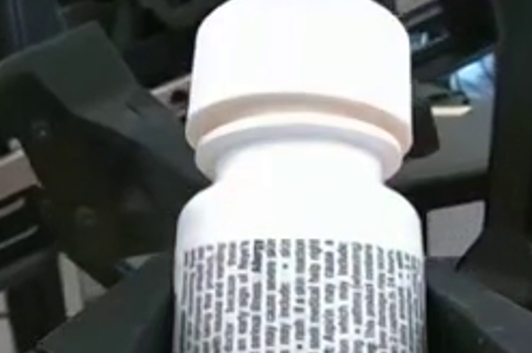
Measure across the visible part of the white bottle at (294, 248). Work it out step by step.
Real span ≈ 3.3 cm
Endpoints: (177, 248), (421, 248)
Apparent span = 421 - 177 = 244 px
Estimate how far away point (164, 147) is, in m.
0.145
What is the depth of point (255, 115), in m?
0.097
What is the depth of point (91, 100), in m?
0.161
